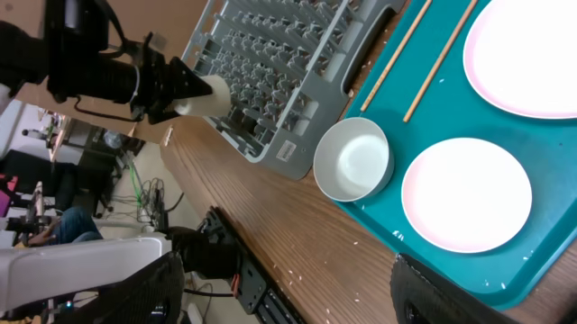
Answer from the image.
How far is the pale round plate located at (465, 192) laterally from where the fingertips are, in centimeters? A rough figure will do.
right 20 cm
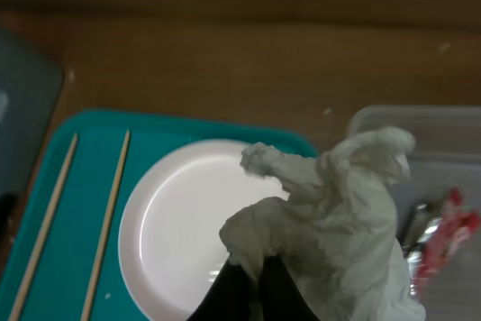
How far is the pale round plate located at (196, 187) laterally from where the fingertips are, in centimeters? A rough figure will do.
left 6 cm
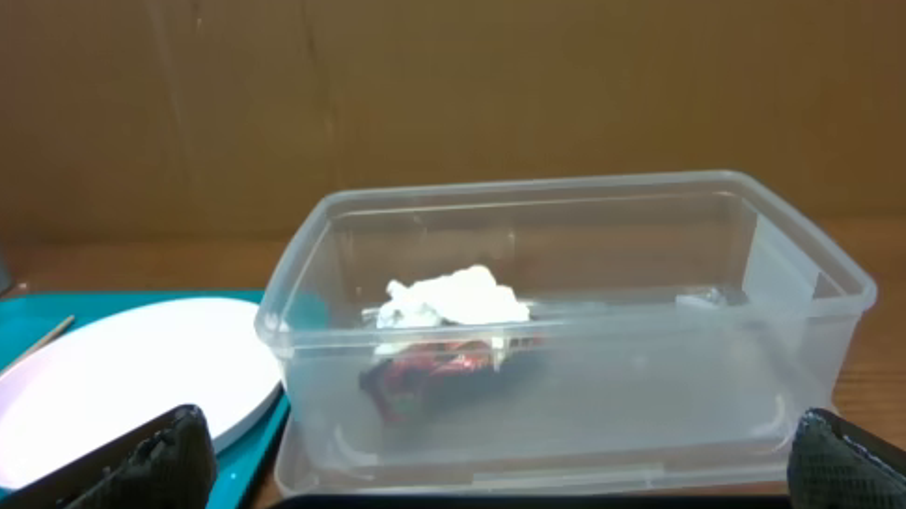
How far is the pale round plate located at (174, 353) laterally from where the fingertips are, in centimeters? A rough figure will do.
left 24 cm
